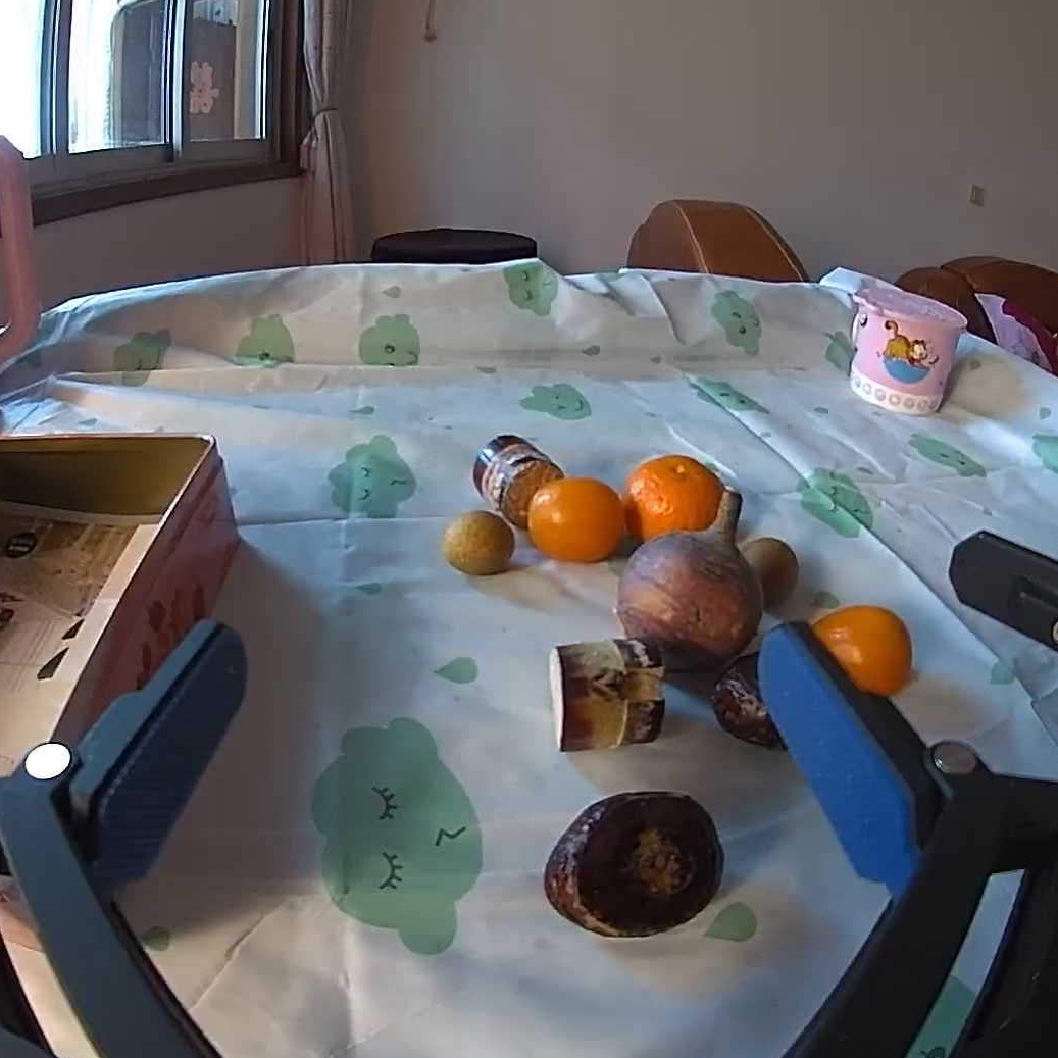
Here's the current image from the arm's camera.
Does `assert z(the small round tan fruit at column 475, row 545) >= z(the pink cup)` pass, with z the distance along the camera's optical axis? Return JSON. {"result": "no"}
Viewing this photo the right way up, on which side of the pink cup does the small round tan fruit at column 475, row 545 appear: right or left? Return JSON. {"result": "left"}
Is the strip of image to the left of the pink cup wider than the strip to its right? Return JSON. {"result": "yes"}
